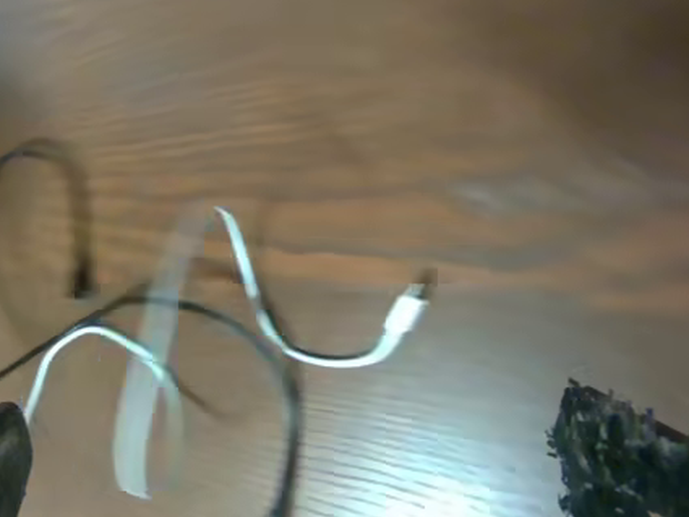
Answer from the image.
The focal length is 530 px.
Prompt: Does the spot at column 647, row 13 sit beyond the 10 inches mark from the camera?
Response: Nope.

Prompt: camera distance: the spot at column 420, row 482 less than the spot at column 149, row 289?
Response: Yep.

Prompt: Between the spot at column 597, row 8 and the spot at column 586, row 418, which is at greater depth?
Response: The spot at column 597, row 8.

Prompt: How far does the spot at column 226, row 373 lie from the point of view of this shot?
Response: About 11.2 inches.

